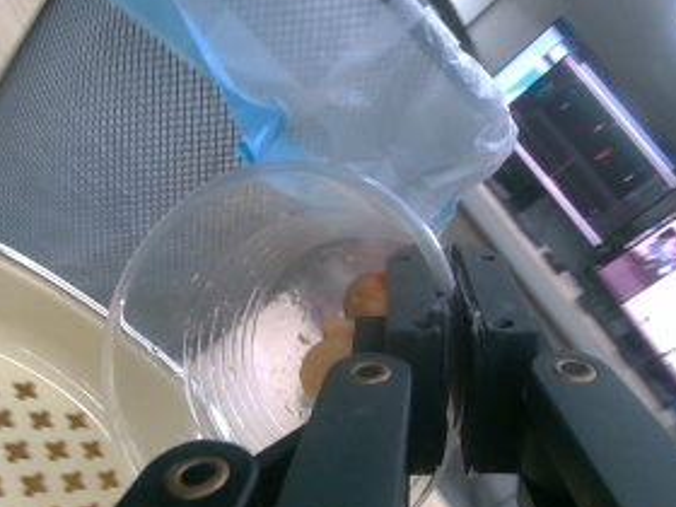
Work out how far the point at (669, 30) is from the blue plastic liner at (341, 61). 3.169 metres
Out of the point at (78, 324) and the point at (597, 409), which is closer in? the point at (597, 409)
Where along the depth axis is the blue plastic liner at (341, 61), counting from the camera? 0.185 metres
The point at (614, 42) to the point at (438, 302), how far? 3.285 metres
